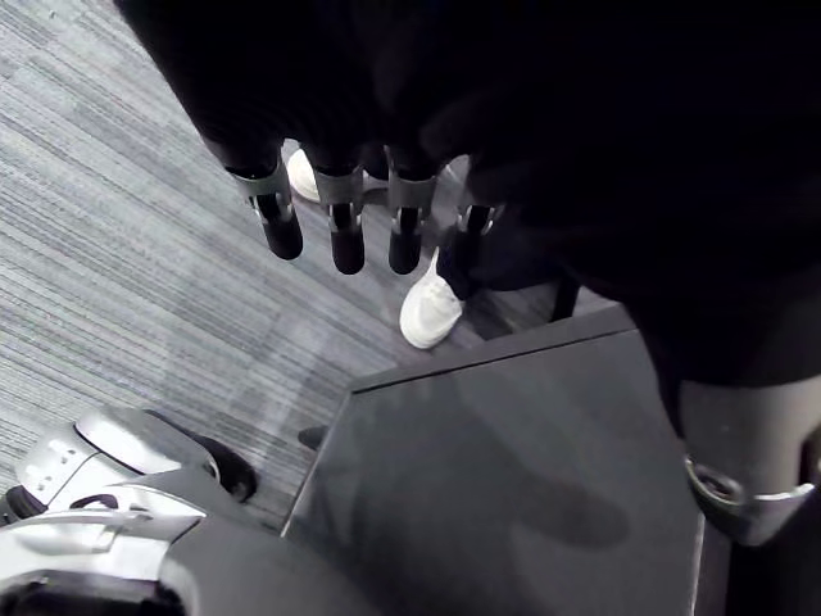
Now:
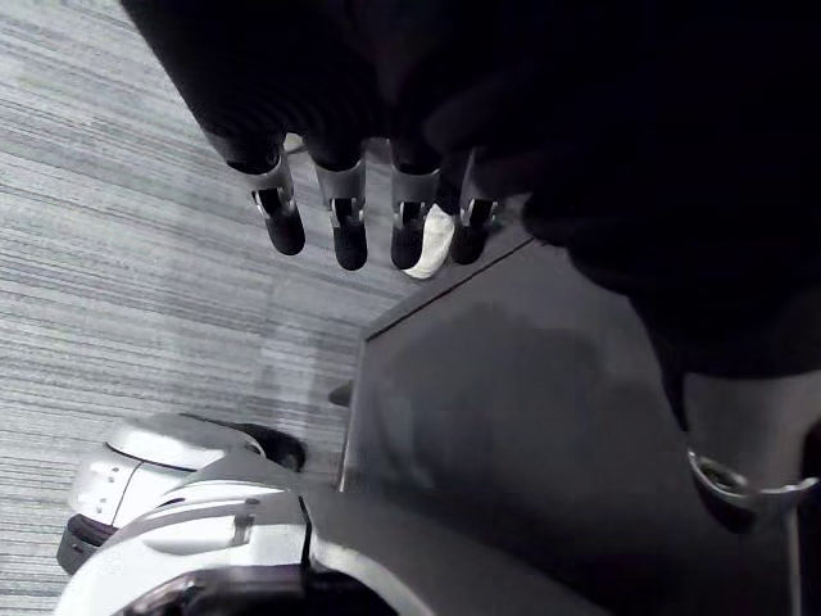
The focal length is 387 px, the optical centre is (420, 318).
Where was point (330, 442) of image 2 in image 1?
[285, 480]
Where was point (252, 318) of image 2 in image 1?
[249, 339]
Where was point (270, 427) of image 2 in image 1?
[230, 449]
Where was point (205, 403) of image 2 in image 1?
[177, 407]
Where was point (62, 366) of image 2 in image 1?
[51, 330]
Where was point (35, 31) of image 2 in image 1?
hidden
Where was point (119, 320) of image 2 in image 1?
[124, 304]
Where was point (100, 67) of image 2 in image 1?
hidden
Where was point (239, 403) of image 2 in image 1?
[210, 417]
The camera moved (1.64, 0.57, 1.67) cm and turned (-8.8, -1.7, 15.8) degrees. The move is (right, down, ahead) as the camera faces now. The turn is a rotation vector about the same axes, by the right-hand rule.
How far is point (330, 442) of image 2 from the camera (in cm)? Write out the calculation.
Match in image 1: (285, 480)
Lens distortion: small
Without the rotation = (285, 480) rotated by (8.8, 1.7, -15.8) degrees = (343, 440)
Shift in x = 343 − 330 = 13 px
Pixels from centre = 343 − 420 = -77 px
Depth = (focal length × move right − pixels from centre × move ahead) / shift = (387 × 1.64 − (-77) × 1.67) / 13 = (634.68 − (-128.59)) / 13 = 763.27 / 13 = 58.7 cm
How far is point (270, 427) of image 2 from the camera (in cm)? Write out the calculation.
Match in image 1: (230, 449)
Lens distortion: small
Without the rotation = (230, 449) rotated by (8.8, 1.7, -15.8) degrees = (285, 427)
Shift in x = 285 − 270 = 15 px
Pixels from centre = 285 − 420 = -135 px
Depth = (focal length × move right − pixels from centre × move ahead) / shift = (387 × 1.64 − (-135) × 1.67) / 15 = (634.68 − (-225.45)) / 15 = 860.13 / 15 = 57.3 cm
